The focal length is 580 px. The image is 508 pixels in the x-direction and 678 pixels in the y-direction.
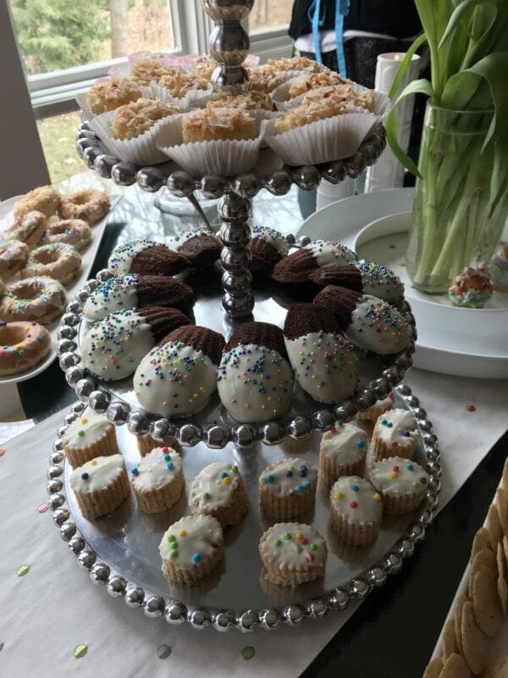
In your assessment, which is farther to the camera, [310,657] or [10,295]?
[10,295]

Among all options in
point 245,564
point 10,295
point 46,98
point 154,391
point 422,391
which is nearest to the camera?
point 154,391

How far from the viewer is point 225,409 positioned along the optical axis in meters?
0.56

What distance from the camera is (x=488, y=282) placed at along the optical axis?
0.86 m

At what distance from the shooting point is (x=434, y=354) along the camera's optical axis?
815 mm

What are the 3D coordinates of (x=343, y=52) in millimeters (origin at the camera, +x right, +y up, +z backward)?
(267, 856, -1735)

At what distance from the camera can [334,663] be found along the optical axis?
0.56 meters

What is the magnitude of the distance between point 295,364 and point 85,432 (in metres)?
0.32

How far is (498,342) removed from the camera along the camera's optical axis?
83 cm

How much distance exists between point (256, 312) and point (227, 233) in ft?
0.33

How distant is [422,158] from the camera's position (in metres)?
0.90

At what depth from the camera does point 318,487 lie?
0.72 meters

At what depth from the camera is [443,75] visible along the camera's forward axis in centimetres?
82

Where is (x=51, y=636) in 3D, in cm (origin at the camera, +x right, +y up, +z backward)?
(-20, -30, -58)

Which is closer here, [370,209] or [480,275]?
[480,275]

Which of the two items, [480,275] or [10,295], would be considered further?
[10,295]

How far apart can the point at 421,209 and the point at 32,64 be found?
57.9 inches

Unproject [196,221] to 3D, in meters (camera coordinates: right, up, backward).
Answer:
(-0.12, 0.24, -1.19)

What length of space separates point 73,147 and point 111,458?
155 cm

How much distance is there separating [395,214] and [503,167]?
0.82 feet

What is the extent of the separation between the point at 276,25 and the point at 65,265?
1.79 metres

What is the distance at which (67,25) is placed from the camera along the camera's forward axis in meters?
1.84

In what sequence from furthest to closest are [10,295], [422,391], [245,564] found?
1. [10,295]
2. [422,391]
3. [245,564]
